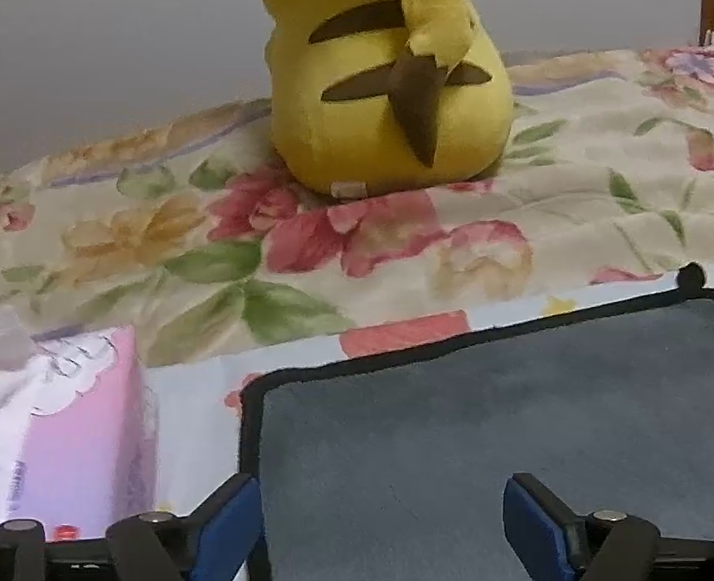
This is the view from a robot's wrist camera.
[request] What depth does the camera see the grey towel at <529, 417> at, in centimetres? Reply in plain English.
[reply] In camera coordinates, the grey towel at <529, 417> has a depth of 28 cm.
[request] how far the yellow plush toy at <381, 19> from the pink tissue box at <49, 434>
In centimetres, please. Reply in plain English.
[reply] A string stretched from the yellow plush toy at <381, 19> to the pink tissue box at <49, 434> would measure 42 cm.
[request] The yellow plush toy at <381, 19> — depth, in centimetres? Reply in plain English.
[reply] The distance from the camera to the yellow plush toy at <381, 19> is 49 cm.
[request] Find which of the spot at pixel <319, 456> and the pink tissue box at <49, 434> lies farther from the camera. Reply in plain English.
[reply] Between the pink tissue box at <49, 434> and the spot at pixel <319, 456>, the one that lies farther from the camera is the spot at pixel <319, 456>.
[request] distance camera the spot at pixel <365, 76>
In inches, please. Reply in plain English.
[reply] The z-distance from the camera to the spot at pixel <365, 76> is 20 in.
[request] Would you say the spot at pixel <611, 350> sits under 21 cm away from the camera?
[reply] No.
